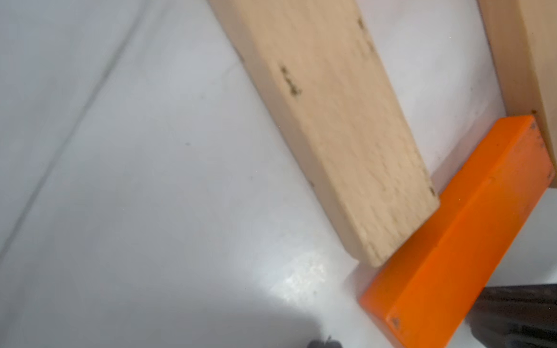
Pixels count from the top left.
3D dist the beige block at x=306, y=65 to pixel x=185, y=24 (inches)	1.1
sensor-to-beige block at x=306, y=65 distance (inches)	2.9
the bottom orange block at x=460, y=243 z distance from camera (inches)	3.8
